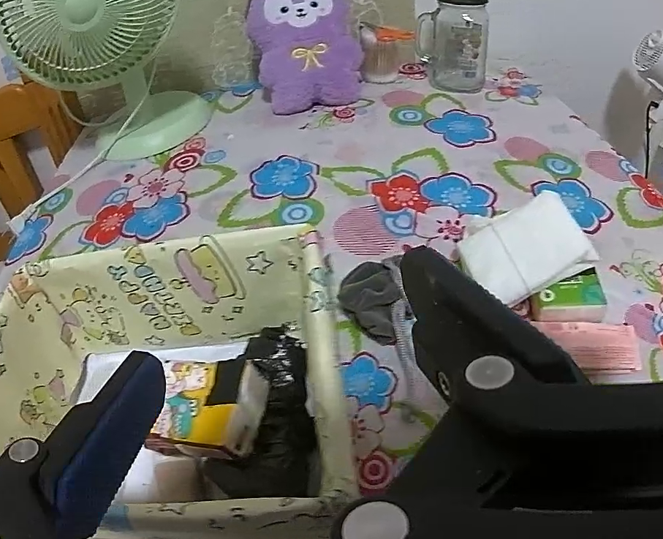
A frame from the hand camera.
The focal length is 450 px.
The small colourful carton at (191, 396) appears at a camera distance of 22 cm.
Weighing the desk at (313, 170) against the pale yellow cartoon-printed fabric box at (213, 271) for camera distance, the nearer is the pale yellow cartoon-printed fabric box.
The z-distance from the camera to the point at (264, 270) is 26 cm.
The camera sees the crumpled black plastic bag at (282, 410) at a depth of 24 cm.
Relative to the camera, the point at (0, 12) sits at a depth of 33 cm.
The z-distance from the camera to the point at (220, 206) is 43 cm.
